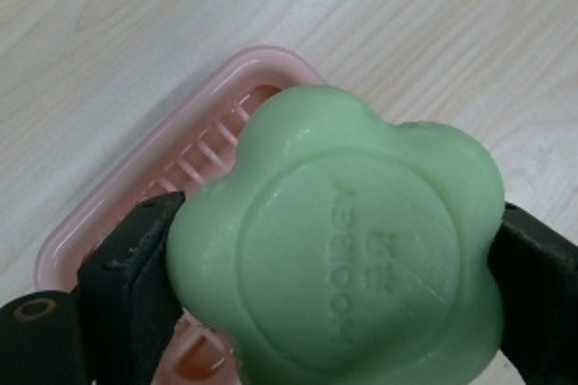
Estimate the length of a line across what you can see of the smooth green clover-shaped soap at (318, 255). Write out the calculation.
Physical span ≈ 5.9 cm
Edge pixels: (167, 253), (485, 258)
Span in the image = sqrt((485 - 167)^2 + (258 - 253)^2) = 318 px
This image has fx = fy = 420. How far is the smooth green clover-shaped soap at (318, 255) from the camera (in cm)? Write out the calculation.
Distance from the camera = focal length * physical span / span in the image = 420 * 5.9 / 318 = 7.8 cm
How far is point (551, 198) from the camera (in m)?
0.189
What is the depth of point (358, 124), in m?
0.073
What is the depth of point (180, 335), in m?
0.156
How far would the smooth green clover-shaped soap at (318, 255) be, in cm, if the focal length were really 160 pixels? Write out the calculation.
Distance from the camera = focal length * physical span / span in the image = 160 * 5.9 / 318 = 3.0 cm
